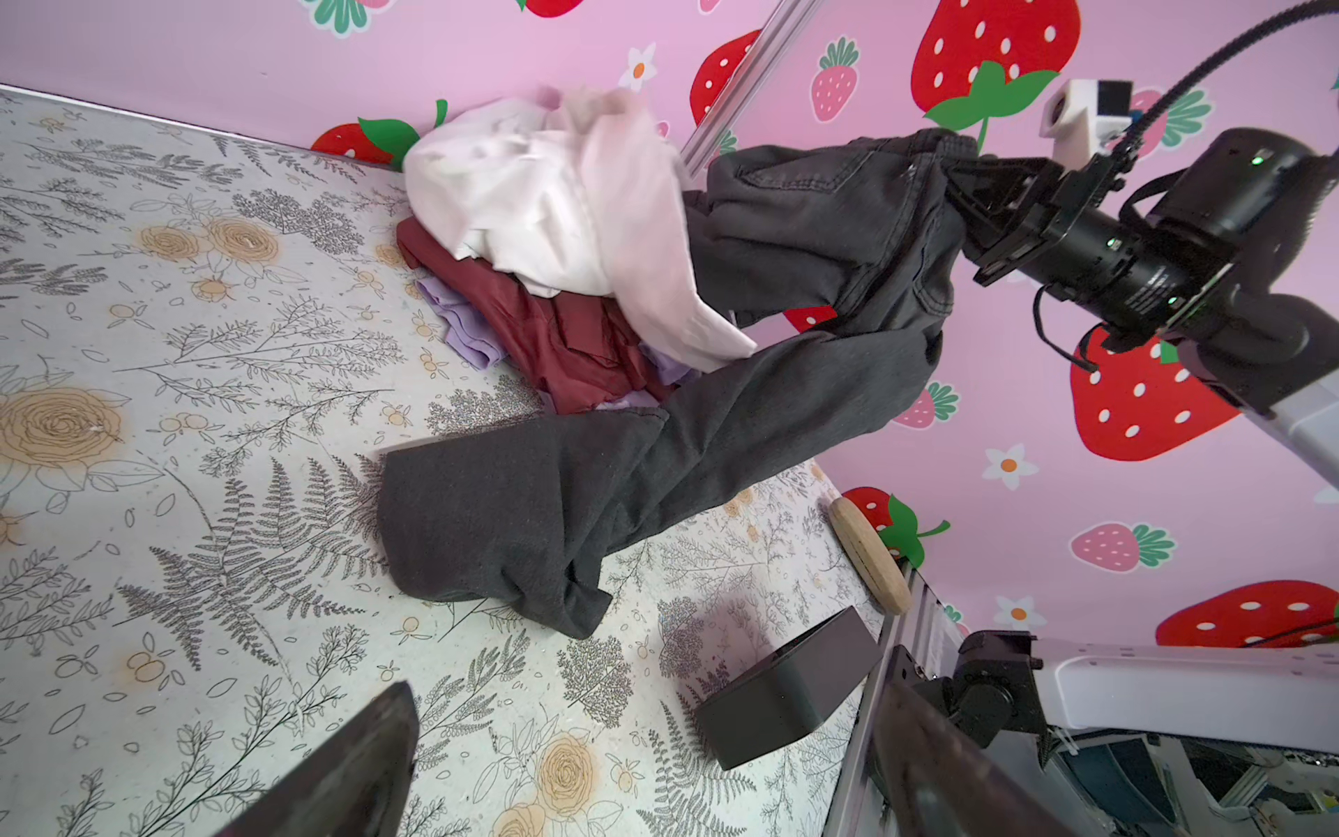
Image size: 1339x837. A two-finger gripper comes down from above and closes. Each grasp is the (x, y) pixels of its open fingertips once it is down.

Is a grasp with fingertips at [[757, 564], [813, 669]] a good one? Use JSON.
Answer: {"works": false, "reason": "finger_hits_object"}

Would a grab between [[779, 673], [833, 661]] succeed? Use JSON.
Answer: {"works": false, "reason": "too_narrow"}

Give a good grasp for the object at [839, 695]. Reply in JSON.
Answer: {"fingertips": [[776, 614], [835, 732]]}

